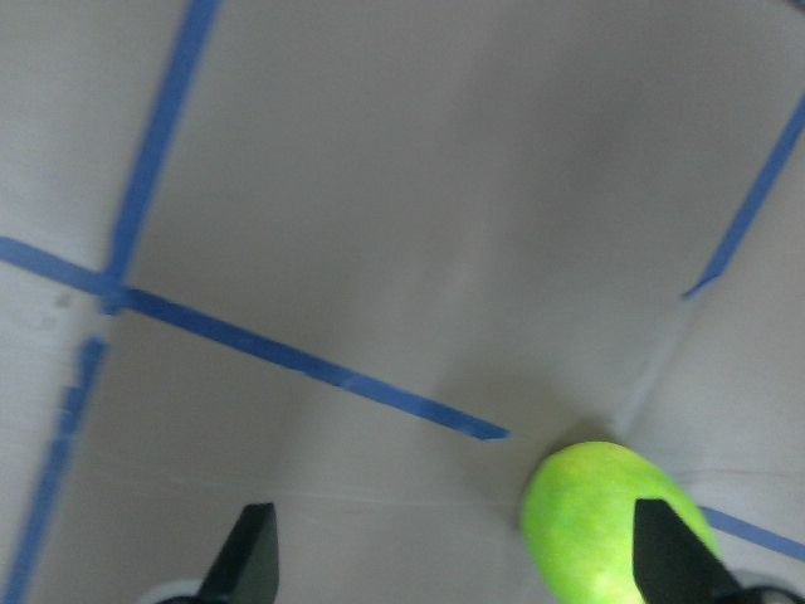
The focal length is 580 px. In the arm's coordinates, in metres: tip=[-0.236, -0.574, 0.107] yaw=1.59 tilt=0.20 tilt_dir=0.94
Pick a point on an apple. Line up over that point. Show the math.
Apple: pixel (582, 493)
Going straight down, the gripper lands at: (396, 377)
Gap right in the picture ≈ 0.076 m
Gap up in the picture ≈ -0.047 m
Picture right, in the arm's axes = (cos(yaw), sin(yaw)) = (cos(1.59), sin(1.59)) = (-0.019, 1.000)
Picture up, in the arm's axes = (-sin(yaw), cos(yaw)) = (-1.000, -0.019)
Move = gap right × picture right + gap up × picture up = 0.076 × (-0.019, 1.000) + (-0.047) × (-1.000, -0.019) = (0.046, 0.077) m
Goal = tip + move = (-0.236, -0.574) + (0.046, 0.077) = (-0.190, -0.497) m
Distance to move = √(0.046² + 0.077²) = 0.090 m
Already lined up (within 0.02 m)? 0.090 ≥ 0.02, so no
